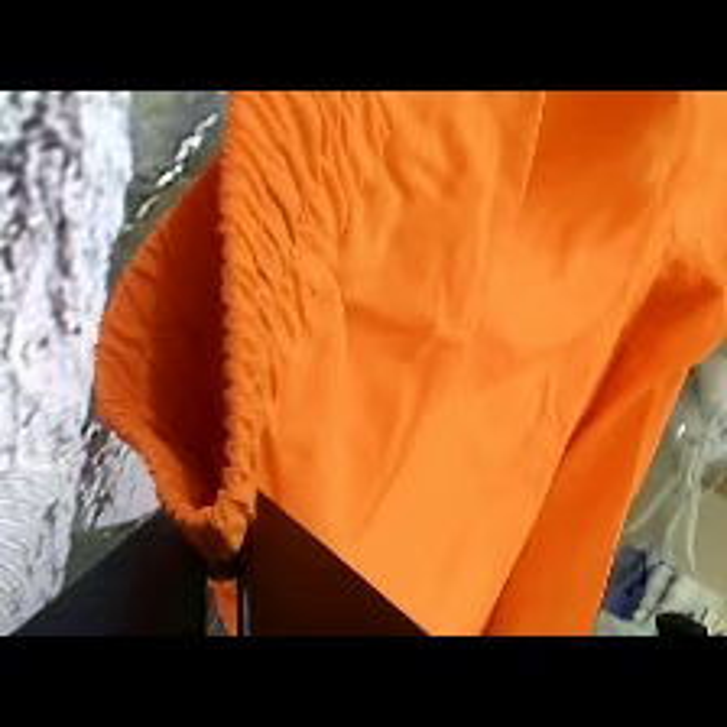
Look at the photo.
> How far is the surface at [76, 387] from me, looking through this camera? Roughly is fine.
The depth at the surface at [76, 387] is 196 mm.
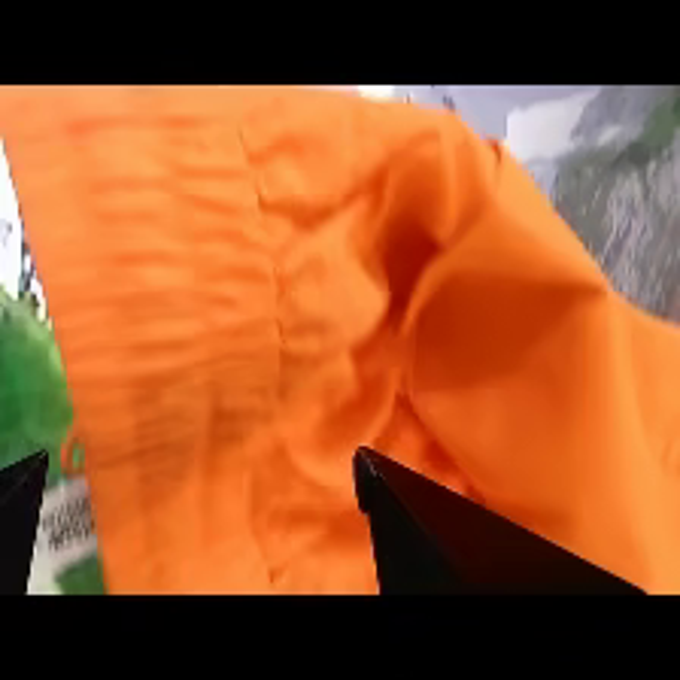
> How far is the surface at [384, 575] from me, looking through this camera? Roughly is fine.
The depth at the surface at [384, 575] is 150 mm.
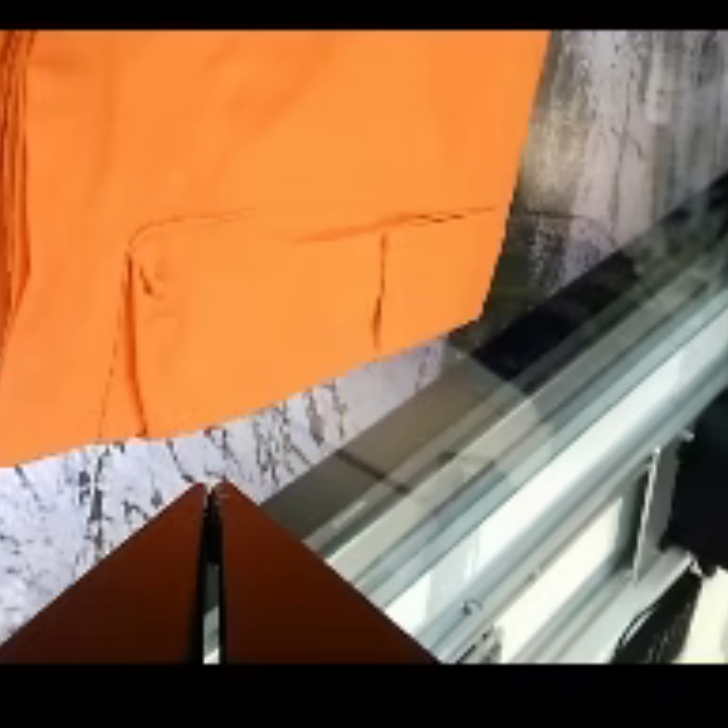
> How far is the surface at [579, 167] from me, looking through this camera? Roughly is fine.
The depth at the surface at [579, 167] is 496 mm.
